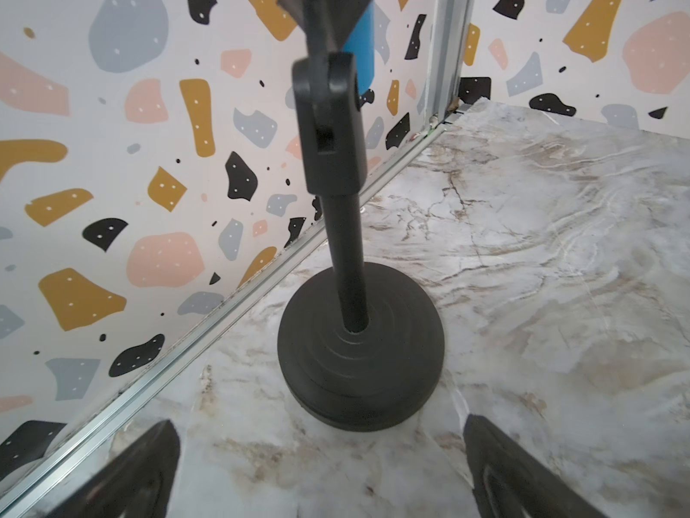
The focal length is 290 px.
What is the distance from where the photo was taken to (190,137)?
20.9 cm

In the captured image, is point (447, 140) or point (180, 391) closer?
point (180, 391)

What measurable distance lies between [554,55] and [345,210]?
370mm

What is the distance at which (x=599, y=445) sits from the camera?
0.520ft

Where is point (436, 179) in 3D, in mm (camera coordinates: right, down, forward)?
(93, -76, 310)

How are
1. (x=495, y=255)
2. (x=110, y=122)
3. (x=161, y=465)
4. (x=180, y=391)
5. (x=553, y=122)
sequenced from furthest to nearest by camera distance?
1. (x=553, y=122)
2. (x=495, y=255)
3. (x=180, y=391)
4. (x=110, y=122)
5. (x=161, y=465)

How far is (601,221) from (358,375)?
235mm

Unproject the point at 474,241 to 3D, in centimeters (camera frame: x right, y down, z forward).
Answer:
(10.7, -1.4, 25.3)

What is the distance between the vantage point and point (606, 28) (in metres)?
0.304

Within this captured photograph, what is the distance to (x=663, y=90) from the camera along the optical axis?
30.3 cm

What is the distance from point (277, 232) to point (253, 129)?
3.95 inches

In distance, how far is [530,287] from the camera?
0.726 ft

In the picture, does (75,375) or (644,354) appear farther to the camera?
(75,375)

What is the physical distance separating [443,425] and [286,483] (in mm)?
94

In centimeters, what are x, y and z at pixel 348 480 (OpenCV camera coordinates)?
(0.1, 11.3, 15.5)

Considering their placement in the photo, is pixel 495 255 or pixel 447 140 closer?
pixel 495 255

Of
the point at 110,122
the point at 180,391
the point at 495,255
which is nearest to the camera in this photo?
the point at 110,122

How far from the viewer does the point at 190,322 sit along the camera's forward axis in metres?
0.270

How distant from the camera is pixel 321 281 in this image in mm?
226

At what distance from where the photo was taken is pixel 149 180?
19.9 centimetres

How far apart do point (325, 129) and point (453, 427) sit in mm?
164

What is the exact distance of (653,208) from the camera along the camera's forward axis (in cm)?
25.8

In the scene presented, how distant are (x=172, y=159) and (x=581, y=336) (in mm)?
300
